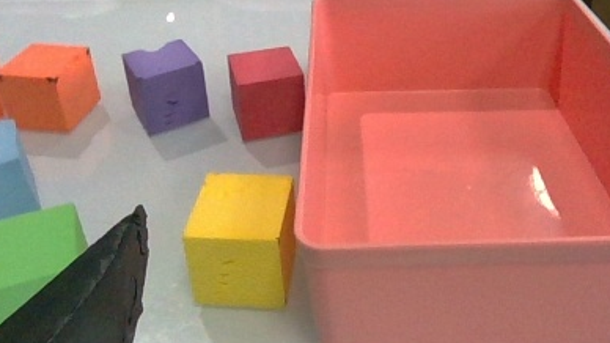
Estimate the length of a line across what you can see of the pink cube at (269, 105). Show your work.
Actual size ≈ 7.8 cm
Endpoints: (262, 51), (274, 135)
Size in the image = √((274 − 262)² + (135 − 51)²) = 85 px
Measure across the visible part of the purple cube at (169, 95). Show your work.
Actual size ≈ 7.2 cm
Endpoints: (158, 51), (178, 125)
Size in the image = √((178 − 158)² + (125 − 51)²) = 77 px
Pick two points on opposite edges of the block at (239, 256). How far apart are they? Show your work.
Actual size ≈ 8.4 cm
Endpoints: (238, 305), (241, 175)
Size in the image = √((241 − 238)² + (305 − 175)²) = 130 px
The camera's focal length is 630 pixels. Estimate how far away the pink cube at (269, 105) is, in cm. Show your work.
Distance = focal length × actual size ÷ size in the image = 630 × 7.8 ÷ 85 = 57.8 cm
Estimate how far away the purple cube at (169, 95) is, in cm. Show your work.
Distance = focal length × actual size ÷ size in the image = 630 × 7.2 ÷ 77 = 58.9 cm
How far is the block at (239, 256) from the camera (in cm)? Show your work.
Distance = focal length × actual size ÷ size in the image = 630 × 8.4 ÷ 130 = 40.7 cm
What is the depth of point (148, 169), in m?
0.542
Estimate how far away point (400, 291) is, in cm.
33.5
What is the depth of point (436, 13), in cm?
60.2
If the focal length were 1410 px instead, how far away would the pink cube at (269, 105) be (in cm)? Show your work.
Distance = focal length × actual size ÷ size in the image = 1410 × 7.8 ÷ 85 = 129.4 cm
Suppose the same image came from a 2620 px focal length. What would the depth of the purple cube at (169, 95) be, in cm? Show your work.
Distance = focal length × actual size ÷ size in the image = 2620 × 7.2 ÷ 77 = 245.0 cm
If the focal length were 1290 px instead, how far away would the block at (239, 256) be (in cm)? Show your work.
Distance = focal length × actual size ÷ size in the image = 1290 × 8.4 ÷ 130 = 83.4 cm
